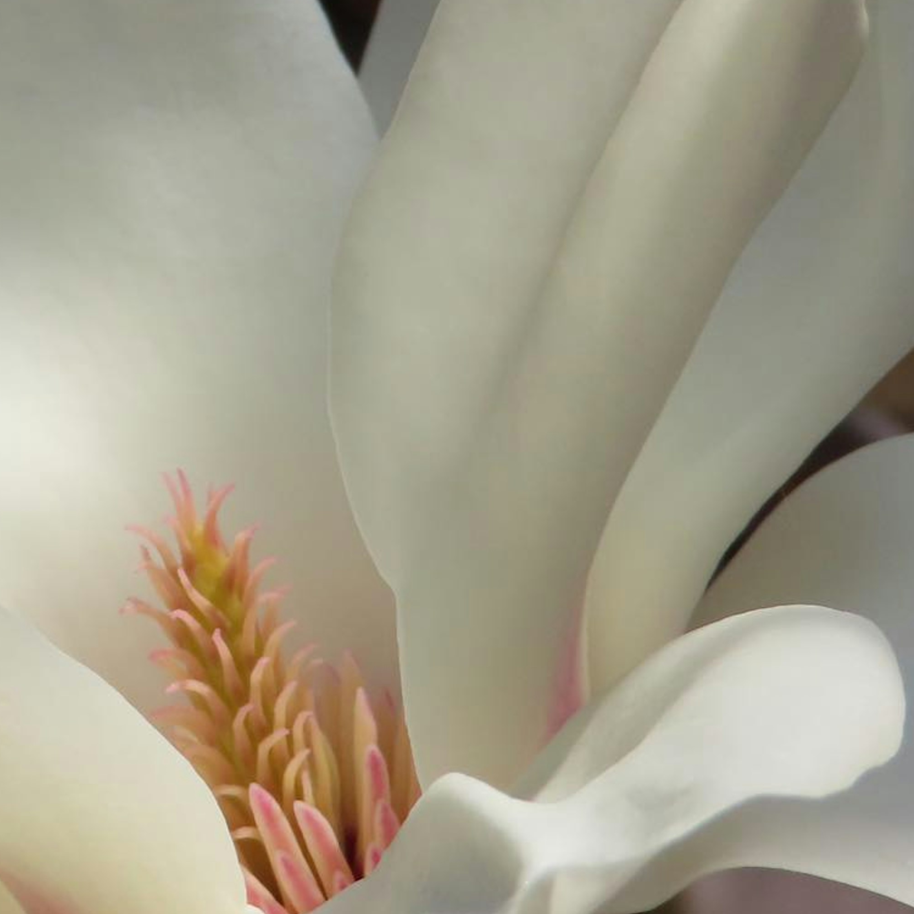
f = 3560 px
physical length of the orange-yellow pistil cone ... 1.1 inches.
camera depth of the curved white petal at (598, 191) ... 7.8 inches.
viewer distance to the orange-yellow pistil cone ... 9.3 inches.
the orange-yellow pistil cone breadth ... 0.5 inches.
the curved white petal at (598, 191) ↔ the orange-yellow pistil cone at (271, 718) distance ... 2.1 inches.
